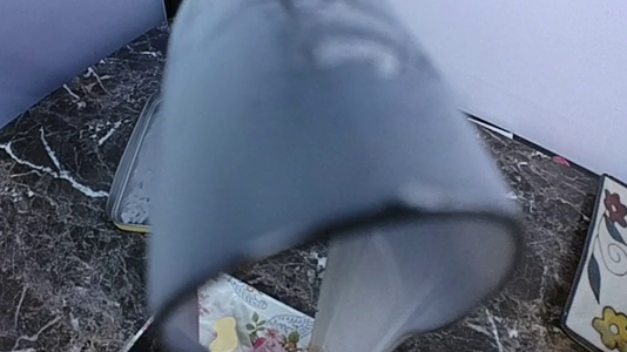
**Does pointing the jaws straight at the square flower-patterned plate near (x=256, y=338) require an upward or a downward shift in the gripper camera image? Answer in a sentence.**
To aim directly at the square flower-patterned plate near (x=256, y=338), the end effector must shift, in its own camera frame, down.

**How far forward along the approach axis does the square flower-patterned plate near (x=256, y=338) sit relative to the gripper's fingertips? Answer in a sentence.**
The forward distance from the fingertips along the approach axis to the square flower-patterned plate near (x=256, y=338) is 0.104 metres.

